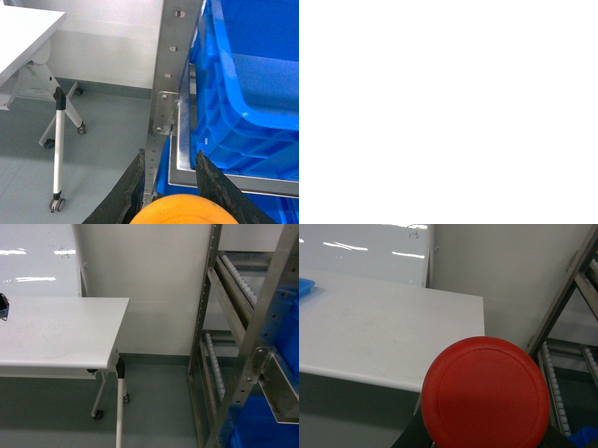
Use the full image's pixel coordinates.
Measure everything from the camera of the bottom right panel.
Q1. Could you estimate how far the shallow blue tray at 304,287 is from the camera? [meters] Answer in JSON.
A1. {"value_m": 0.597}

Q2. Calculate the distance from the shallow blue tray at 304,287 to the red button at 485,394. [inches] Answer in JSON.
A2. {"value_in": 29.3}

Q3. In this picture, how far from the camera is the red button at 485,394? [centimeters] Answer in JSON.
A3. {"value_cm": 6.4}

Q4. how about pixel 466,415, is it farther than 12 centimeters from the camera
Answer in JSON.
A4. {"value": false}

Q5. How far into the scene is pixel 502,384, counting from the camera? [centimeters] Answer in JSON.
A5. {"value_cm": 6.4}

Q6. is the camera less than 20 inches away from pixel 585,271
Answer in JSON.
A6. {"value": false}

